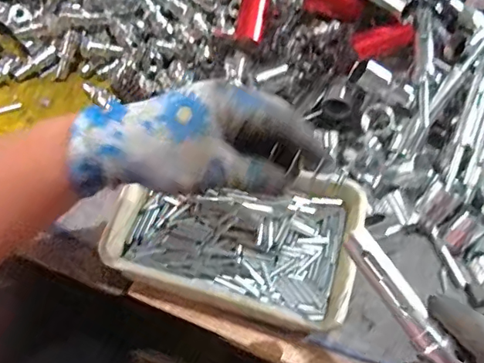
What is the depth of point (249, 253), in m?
0.42
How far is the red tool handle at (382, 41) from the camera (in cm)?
50.3
